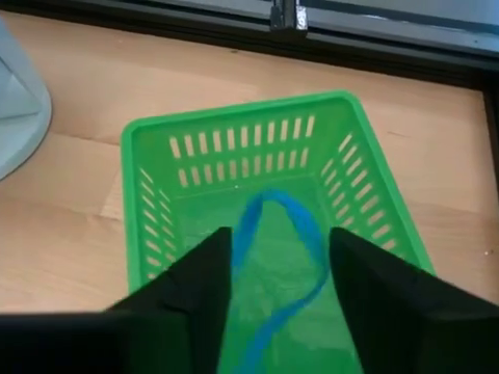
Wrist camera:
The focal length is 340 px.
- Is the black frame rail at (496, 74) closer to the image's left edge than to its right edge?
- No
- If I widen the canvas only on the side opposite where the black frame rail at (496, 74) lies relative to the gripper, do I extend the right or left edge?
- Left
